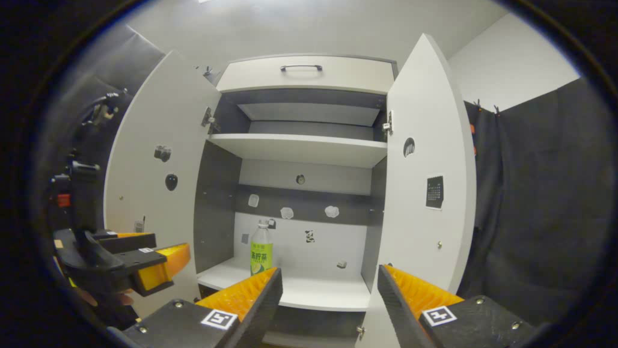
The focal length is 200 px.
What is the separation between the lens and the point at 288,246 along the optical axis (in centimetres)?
63.9

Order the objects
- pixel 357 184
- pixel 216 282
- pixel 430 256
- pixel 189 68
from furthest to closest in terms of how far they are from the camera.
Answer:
pixel 357 184 → pixel 216 282 → pixel 189 68 → pixel 430 256

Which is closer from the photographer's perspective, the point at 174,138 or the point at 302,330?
the point at 174,138

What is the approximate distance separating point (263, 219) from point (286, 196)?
0.411 feet

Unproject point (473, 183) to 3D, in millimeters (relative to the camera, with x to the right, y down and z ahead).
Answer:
(157, 6, 137)

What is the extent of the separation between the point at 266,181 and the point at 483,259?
1183mm

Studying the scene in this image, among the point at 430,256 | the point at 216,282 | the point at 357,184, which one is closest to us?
the point at 430,256

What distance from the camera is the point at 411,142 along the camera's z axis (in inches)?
11.19

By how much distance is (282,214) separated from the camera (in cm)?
66.1

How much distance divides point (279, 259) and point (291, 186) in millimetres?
310

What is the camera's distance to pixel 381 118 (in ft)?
1.787

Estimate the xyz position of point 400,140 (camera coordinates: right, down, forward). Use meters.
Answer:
(0.175, -0.078, 0.343)

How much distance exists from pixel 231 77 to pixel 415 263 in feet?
2.214

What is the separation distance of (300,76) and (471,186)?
503 millimetres

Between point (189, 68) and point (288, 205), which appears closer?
point (189, 68)

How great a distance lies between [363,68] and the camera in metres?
0.468

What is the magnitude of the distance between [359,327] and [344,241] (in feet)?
1.106

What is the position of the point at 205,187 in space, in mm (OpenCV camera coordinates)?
(-286, 37, 477)

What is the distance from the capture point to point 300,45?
154.7cm

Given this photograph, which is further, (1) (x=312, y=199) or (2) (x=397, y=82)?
(1) (x=312, y=199)

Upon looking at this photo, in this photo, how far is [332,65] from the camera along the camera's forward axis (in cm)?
47.8

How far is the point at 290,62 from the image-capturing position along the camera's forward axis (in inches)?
19.41

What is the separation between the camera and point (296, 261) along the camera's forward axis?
62.6 cm
